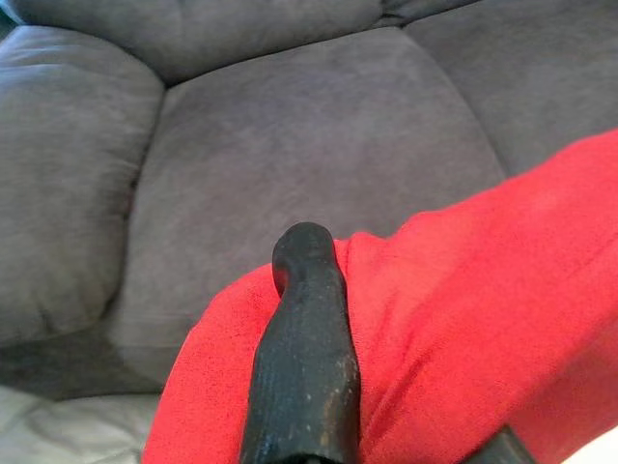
[request] How far is point <233, 115> located from point <183, 88>, in inches?
[reply] 7.9 inches.
[request] What's the depth of point <550, 205> in this frame, in inches?
[reply] 2.9 inches.
[request] what is distance of point <183, 88> to the camera
(in inches)
[reply] 28.6 inches.
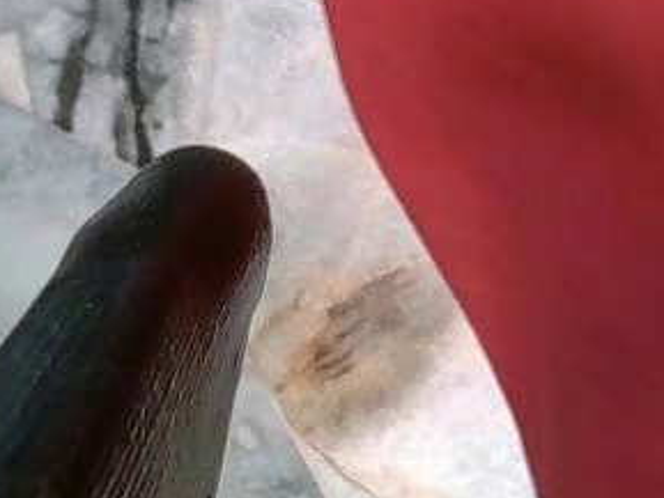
[request] How far is point <412, 372> located from point <233, 1>, in inches?
[reply] 12.4 inches.
[request] What's the depth of point <233, 1> in this frame, in inches?
[reply] 28.6 inches.
[request] what is distance of point <412, 372> to the camera
(in inches)
[reply] 29.0 inches.
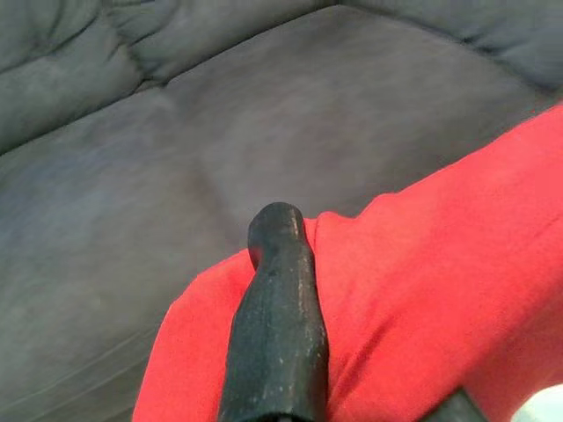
[request] How far is point <358, 155> located from point <237, 33>, in inches?
[reply] 18.1 inches.
[request] What's the depth of point <51, 89> in this frame, in inches?
[reply] 27.3 inches.
[request] what is distance of point <56, 66> to the camera
(in inches)
[reply] 27.2 inches.
